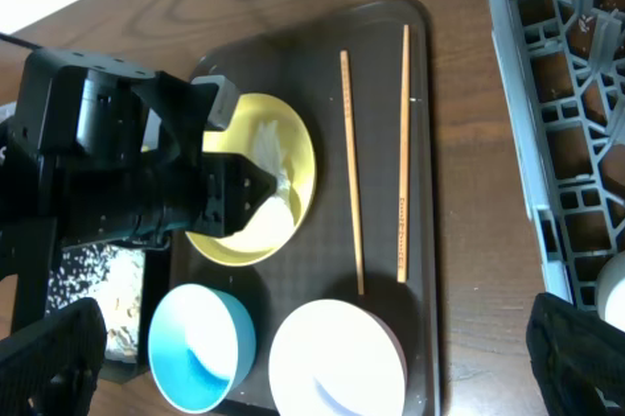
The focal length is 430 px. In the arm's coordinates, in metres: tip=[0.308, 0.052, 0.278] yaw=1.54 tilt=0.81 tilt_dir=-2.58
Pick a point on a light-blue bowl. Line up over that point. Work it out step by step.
Light-blue bowl: at (201, 337)
Where the gripper would land: (493, 290)
Offset right in the picture ≈ -0.291 m
Offset up in the picture ≈ -0.056 m
Picture right, in the arm's axes = (cos(yaw), sin(yaw)) = (cos(1.54), sin(1.54)) = (0.031, 1.000)
Picture up, in the arm's axes = (-sin(yaw), cos(yaw)) = (-1.000, 0.031)
Move = offset right × picture right + offset up × picture up = -0.291 × (0.031, 1.000) + (-0.056) × (-1.000, 0.031) = (0.047, -0.293) m
Goal = tip + move = (0.308, 0.052) + (0.047, -0.293) = (0.355, -0.241) m
Distance to move = √(0.047² + (-0.293)²) = 0.297 m
Lined up before moving (within 0.02 m)? 0.297 ≥ 0.02, so no
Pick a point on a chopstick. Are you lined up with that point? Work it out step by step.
Chopstick: at (345, 60)
Where the gripper would land: (493, 290)
Offset right in the picture ≈ -0.121 m
Offset up in the picture ≈ 0.222 m
Picture right, in the arm's axes = (cos(yaw), sin(yaw)) = (cos(1.54), sin(1.54)) = (0.031, 1.000)
Picture up, in the arm's axes = (-sin(yaw), cos(yaw)) = (-1.000, 0.031)
Move = offset right × picture right + offset up × picture up = -0.121 × (0.031, 1.000) + 0.222 × (-1.000, 0.031) = (-0.226, -0.114) m
Goal = tip + move = (0.308, 0.052) + (-0.226, -0.114) = (0.082, -0.062) m
Distance to move = √((-0.226)² + (-0.114)²) = 0.253 m
Lined up (within 0.02 m)? 0.253 ≥ 0.02, so no
